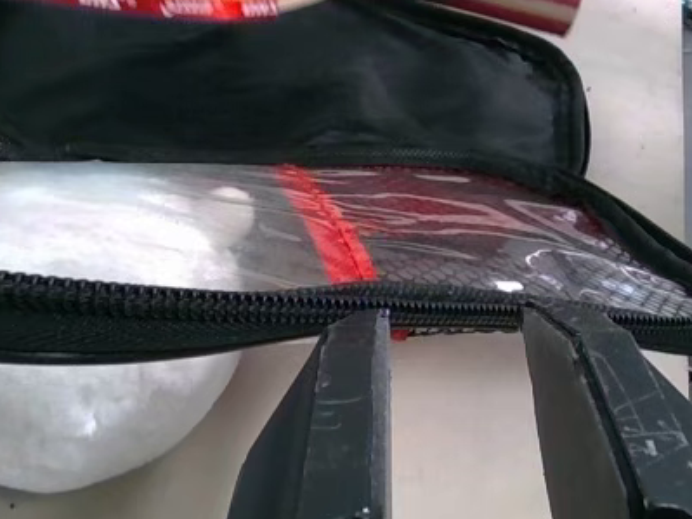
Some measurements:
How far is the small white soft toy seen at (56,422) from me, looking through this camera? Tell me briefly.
0.149 m, roughly.

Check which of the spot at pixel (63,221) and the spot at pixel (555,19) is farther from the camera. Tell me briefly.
The spot at pixel (555,19) lies farther out.

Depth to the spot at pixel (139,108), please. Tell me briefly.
Close to 0.264 m.

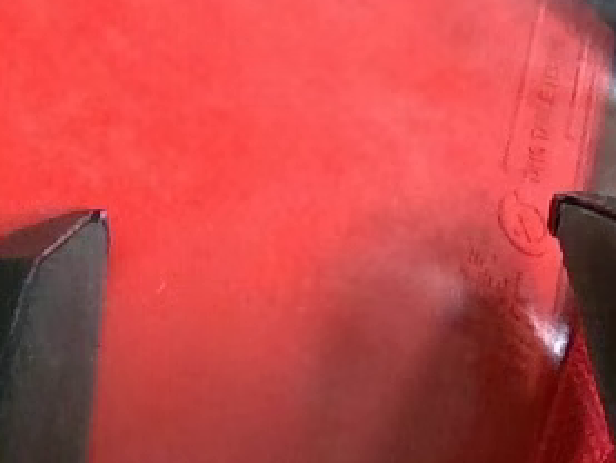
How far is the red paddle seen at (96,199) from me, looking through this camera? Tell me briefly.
0.113 m, roughly.

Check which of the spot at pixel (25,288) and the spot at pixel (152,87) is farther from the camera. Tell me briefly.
The spot at pixel (152,87) lies farther out.

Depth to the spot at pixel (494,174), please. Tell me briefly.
Close to 0.125 m.

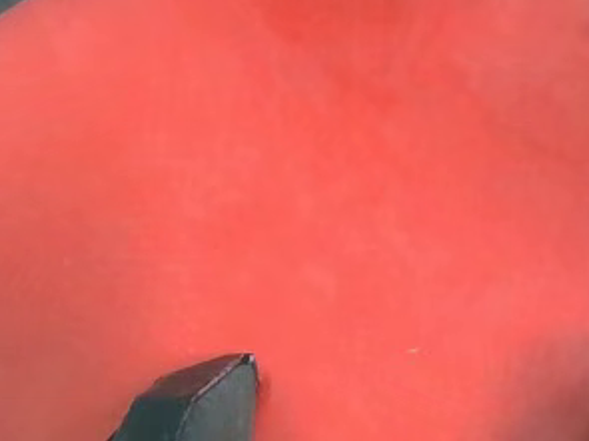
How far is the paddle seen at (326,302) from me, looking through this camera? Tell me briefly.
0.113 m, roughly.

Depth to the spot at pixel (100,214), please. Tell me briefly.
Close to 0.120 m.

